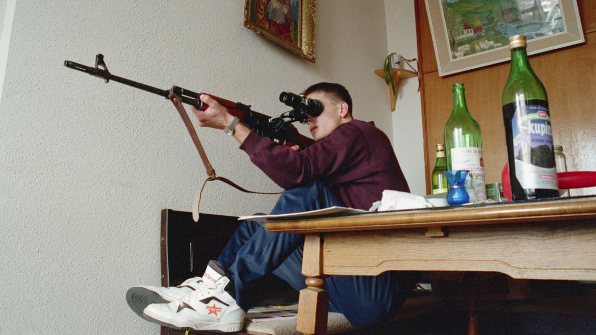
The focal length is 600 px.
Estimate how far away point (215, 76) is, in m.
2.62
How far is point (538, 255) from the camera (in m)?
1.18
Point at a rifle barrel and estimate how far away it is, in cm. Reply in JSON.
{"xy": [115, 78], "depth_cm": 189.9}
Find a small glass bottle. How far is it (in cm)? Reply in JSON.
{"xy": [465, 146], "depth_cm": 162.9}
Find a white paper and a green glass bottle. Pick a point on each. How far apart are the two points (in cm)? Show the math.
White paper: at (304, 214), depth: about 133.9 cm
Green glass bottle: at (527, 129), depth: about 125.9 cm
Gap across the image: about 50.4 cm
Depth gap = 133.9 - 125.9 = 8.0 cm
Total distance = sqrt(gap across the image^2 + depth gap^2) = sqrt(50.4^2 + 8.0^2) = 51.0 cm
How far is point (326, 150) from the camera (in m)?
2.00
